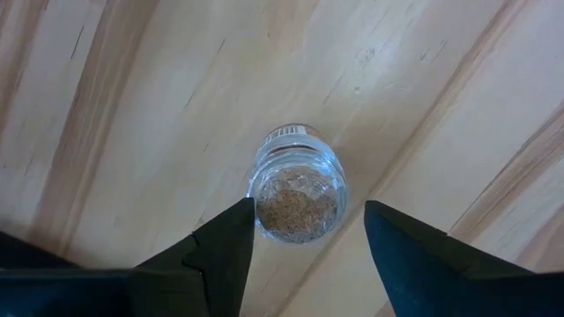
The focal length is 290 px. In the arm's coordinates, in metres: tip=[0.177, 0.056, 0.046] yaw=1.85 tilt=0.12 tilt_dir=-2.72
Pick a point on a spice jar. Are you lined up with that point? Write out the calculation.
Spice jar: at (298, 192)
Going straight down, the gripper lands at: (311, 210)
Error right in the image ≈ -0.004 m
Error up in the image ≈ 0.011 m
Image right, in the arm's axes = (cos(yaw), sin(yaw)) = (cos(1.85), sin(1.85)) = (-0.276, 0.961)
Image up, in the arm's axes = (-sin(yaw), cos(yaw)) = (-0.961, -0.276)
Move = error right × image right + error up × image up = -0.004 × (-0.276, 0.961) + 0.011 × (-0.961, -0.276) = (-0.009, -0.007) m
New position = tip + move = (0.177, 0.056) + (-0.009, -0.007) = (0.168, 0.049) m
Distance to move = √((-0.009)² + (-0.007)²) = 0.011 m
Lined up (within 0.02 m)? 0.011 < 0.02, so yes
